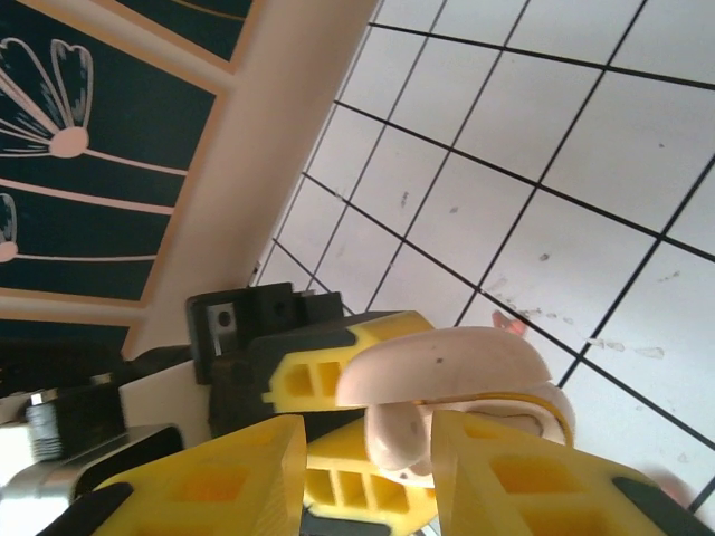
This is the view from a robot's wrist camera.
quick q: the earbud @ 397,436 under 4.9 centimetres from the cam? Write 1 for yes and 0 for no.

0

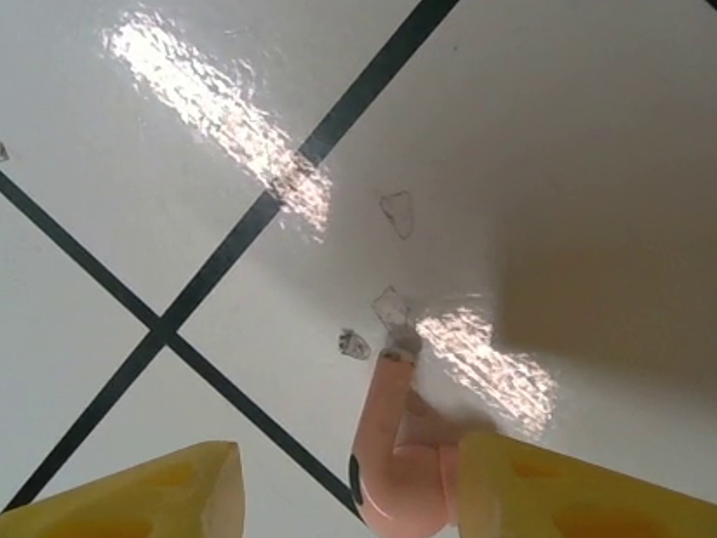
quick q: the point at 181,209 under 20 centimetres from the cam? Write 1 for yes and 0 for no.

1

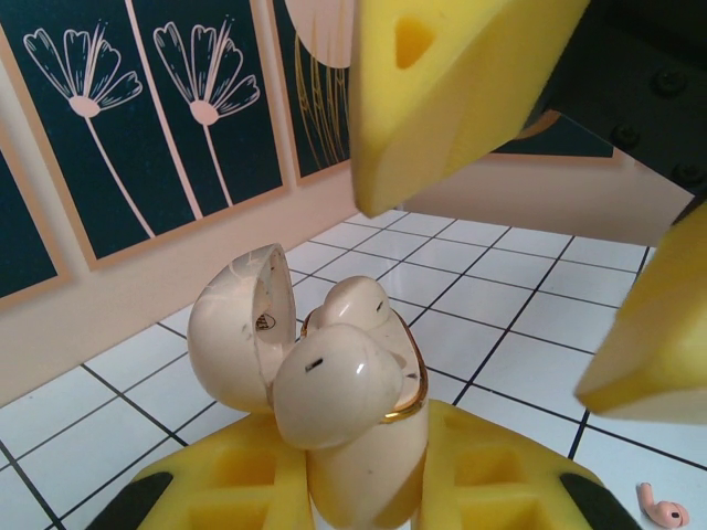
quick q: the pink earbud @ 662,511 under 54 centimetres from the cam? Write 1 for yes and 0 for no.

1

